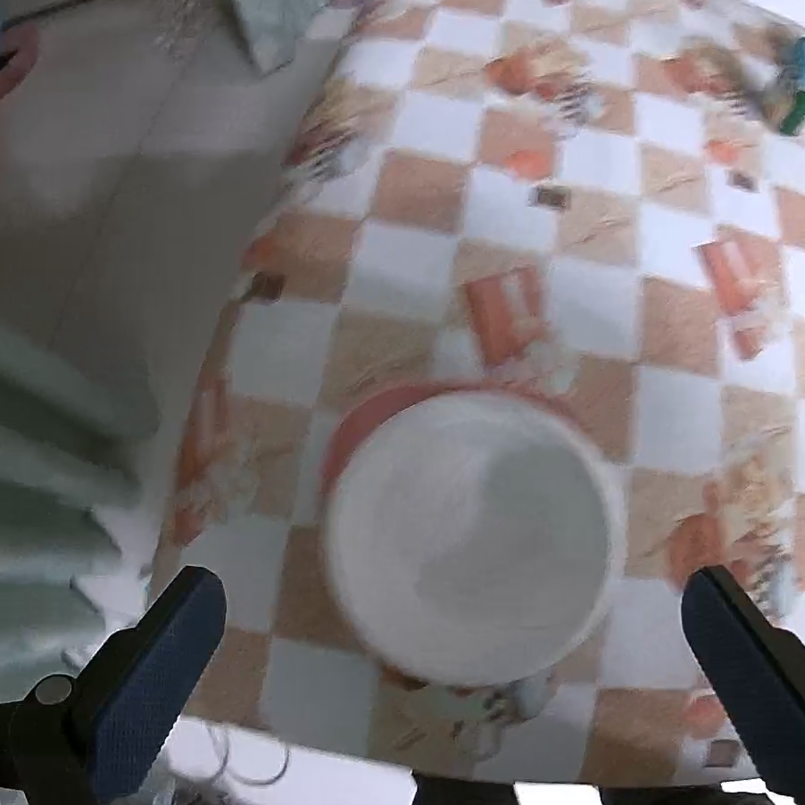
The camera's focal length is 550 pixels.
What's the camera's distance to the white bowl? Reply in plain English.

Along the camera's viewing axis, the white bowl is 0.280 meters out.

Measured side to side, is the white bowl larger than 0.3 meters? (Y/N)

N.

